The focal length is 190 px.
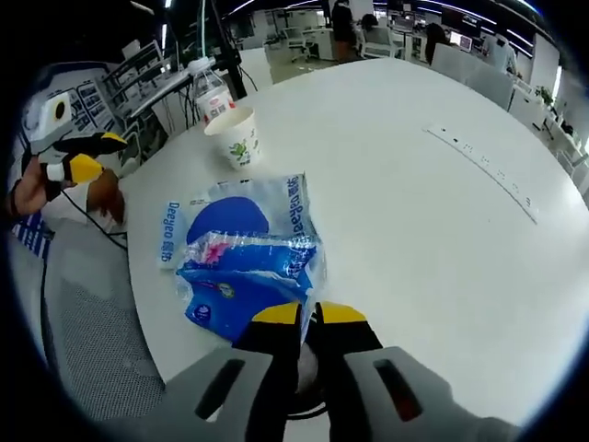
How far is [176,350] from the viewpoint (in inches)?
5.71

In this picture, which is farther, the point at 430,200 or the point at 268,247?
the point at 430,200

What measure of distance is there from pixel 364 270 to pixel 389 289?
0.032m

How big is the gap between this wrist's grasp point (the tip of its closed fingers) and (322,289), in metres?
0.047

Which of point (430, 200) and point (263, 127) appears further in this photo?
point (263, 127)

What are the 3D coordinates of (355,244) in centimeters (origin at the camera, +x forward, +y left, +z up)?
(19.3, -5.3, -2.9)

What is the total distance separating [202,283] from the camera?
13.9 cm

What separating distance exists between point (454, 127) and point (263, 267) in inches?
17.47

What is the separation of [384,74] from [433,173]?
0.498 meters

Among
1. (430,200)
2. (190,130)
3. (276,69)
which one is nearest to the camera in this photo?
(430,200)

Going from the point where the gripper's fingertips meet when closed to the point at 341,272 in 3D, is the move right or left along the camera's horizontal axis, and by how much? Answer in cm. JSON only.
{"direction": "right", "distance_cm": 2.6}

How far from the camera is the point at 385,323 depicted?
0.145m

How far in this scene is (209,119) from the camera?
0.245 metres

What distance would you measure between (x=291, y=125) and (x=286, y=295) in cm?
30.6

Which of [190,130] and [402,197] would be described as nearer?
[402,197]

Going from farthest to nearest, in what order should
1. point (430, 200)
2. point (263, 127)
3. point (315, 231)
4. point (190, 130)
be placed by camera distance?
point (190, 130) > point (263, 127) > point (430, 200) > point (315, 231)

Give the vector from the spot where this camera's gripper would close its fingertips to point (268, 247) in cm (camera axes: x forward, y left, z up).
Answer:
(1.5, 3.8, 3.2)

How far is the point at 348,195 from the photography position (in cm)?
22.7

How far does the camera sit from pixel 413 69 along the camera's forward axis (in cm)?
53.6

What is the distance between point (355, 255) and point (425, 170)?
6.59 inches

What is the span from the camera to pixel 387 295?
15.9cm

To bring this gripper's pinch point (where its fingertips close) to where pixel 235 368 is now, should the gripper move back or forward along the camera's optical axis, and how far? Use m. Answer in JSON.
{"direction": "back", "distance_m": 0.080}

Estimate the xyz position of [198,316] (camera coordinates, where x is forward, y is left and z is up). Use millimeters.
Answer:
(136, 93, -88)

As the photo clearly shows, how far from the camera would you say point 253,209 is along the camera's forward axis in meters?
0.223

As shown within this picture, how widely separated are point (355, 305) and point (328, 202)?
0.393 ft

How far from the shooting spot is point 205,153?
33.1 cm

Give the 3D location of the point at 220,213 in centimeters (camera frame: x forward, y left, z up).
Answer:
(22.7, 10.4, 0.3)
